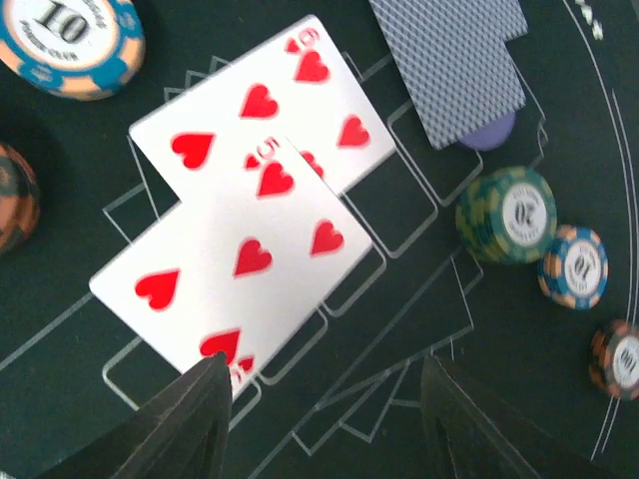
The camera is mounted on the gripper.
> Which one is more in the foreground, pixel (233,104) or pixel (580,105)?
Pixel (233,104).
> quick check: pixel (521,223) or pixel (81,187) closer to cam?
Pixel (81,187).
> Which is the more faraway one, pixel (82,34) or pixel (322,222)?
Pixel (322,222).
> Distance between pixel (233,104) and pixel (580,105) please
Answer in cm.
Approx. 19.1 centimeters.
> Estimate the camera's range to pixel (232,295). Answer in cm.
Approx. 13.9 centimeters.
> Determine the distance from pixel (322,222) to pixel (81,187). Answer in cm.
Approx. 8.3 centimeters.
